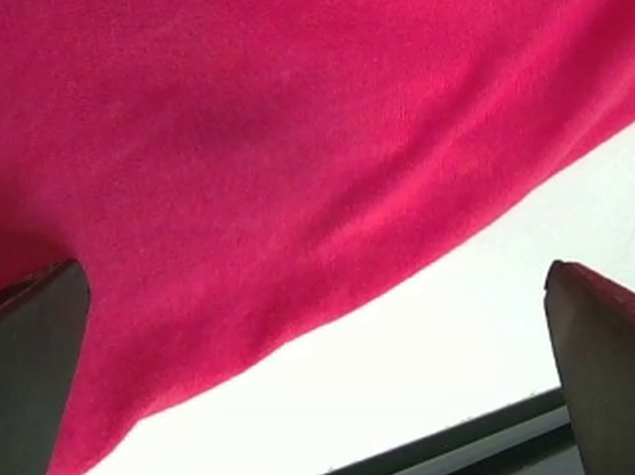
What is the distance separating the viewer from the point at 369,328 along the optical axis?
0.734 feet

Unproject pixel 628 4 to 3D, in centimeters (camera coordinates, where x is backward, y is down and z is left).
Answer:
(-22.1, -6.7, -8.9)

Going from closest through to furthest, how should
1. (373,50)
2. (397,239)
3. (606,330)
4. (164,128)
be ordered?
(606,330)
(164,128)
(373,50)
(397,239)

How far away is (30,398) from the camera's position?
12.5 cm

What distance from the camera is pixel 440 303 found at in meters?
0.240

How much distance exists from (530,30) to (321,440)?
131mm

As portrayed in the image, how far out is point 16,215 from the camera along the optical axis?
0.142 metres

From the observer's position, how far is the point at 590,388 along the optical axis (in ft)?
0.417

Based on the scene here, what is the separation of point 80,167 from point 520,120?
0.124 m

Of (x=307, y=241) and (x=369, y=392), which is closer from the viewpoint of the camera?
(x=307, y=241)

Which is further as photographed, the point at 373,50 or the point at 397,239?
the point at 397,239

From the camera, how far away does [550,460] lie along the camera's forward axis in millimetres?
348

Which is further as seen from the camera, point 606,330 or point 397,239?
point 397,239

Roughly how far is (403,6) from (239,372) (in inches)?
3.71

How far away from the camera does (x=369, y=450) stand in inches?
10.05

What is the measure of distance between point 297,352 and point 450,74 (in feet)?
0.270

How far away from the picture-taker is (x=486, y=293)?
0.252 metres

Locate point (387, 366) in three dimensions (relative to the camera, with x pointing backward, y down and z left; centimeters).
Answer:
(-23.9, 3.8, -2.0)

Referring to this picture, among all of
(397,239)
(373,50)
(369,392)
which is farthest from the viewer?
(369,392)

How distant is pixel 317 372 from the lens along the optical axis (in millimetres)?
219

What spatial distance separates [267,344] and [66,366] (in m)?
0.059

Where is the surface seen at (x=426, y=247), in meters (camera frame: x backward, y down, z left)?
(-0.212, 0.002, -0.028)

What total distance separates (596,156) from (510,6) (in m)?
0.078
